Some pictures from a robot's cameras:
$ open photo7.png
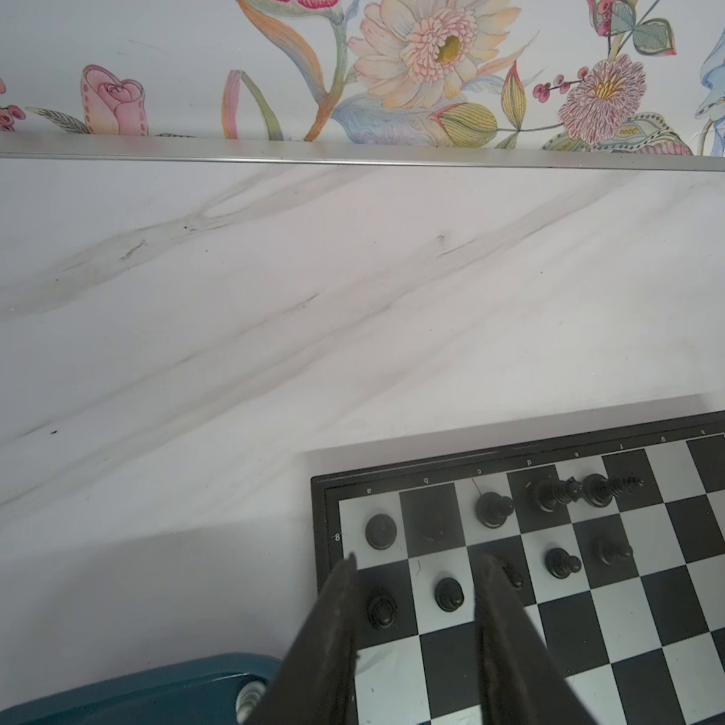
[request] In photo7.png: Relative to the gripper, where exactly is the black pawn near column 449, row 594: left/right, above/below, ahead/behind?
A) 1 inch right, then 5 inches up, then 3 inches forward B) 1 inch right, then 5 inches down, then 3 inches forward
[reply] B
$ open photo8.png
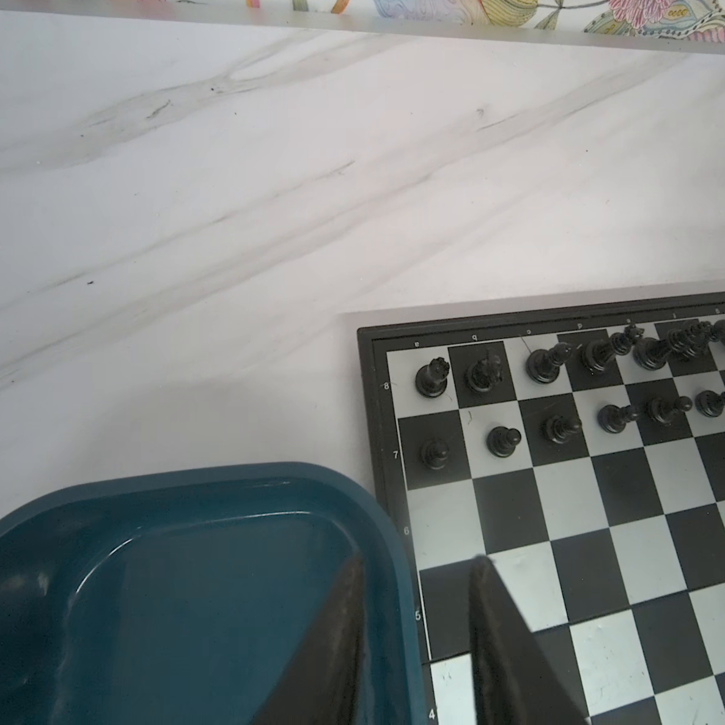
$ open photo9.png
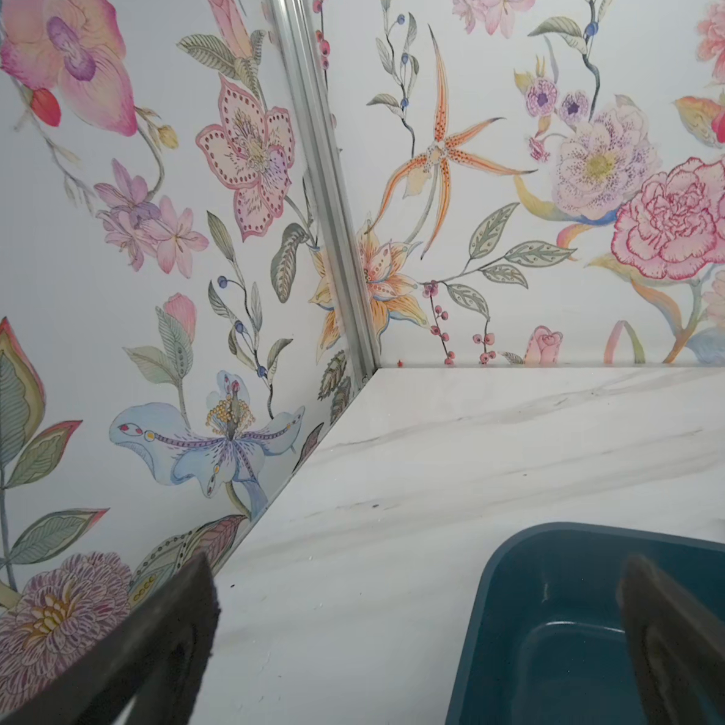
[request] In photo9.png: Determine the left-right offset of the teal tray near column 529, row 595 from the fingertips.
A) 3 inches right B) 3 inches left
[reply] A
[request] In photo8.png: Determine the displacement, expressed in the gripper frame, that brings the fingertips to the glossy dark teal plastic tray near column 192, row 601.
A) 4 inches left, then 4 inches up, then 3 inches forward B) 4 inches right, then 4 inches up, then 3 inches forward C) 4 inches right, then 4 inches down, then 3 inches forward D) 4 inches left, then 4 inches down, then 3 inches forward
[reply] D
